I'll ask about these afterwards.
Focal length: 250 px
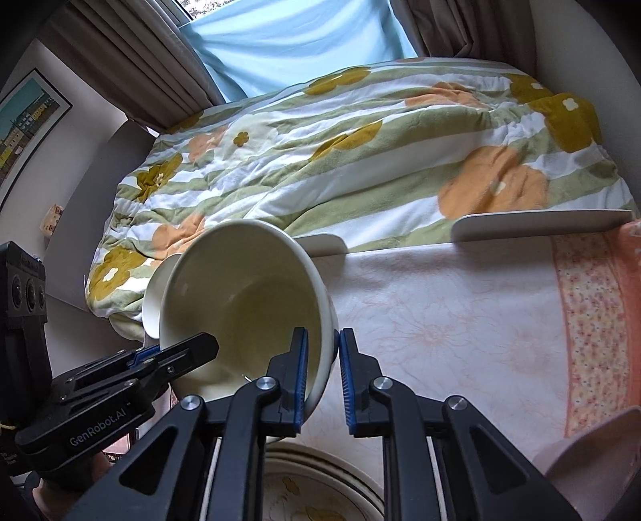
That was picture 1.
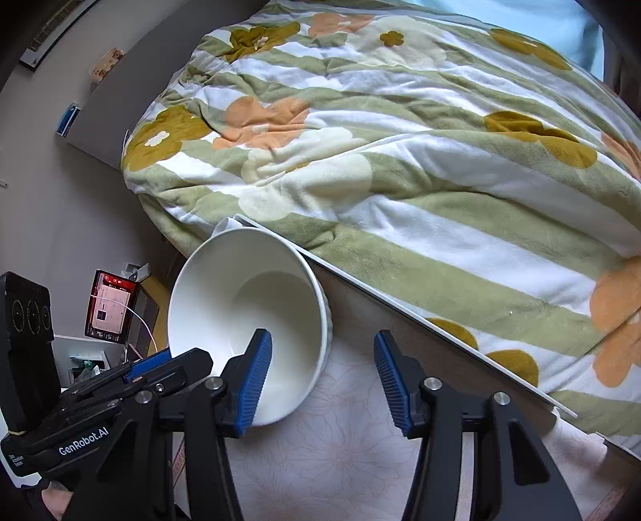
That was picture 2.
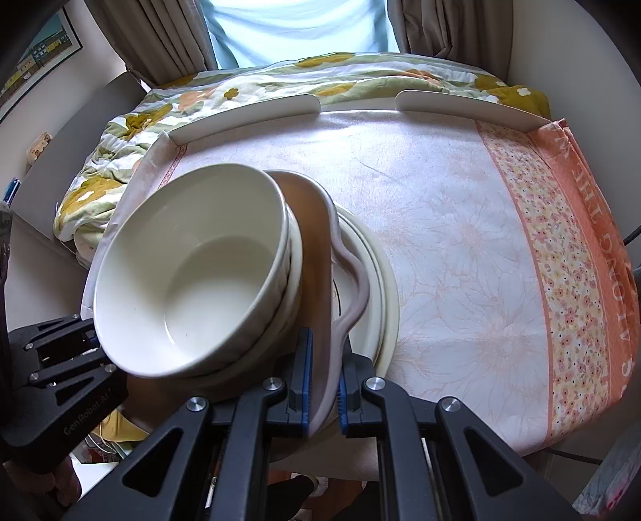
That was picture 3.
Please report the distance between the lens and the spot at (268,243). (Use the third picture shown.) about 0.131 m
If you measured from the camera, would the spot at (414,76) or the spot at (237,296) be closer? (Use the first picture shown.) the spot at (237,296)
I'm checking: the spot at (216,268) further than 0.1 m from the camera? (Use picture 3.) yes
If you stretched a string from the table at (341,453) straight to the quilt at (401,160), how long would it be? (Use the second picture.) about 0.357 m
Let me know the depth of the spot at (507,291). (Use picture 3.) about 0.159 m
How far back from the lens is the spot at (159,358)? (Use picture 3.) about 0.098 m
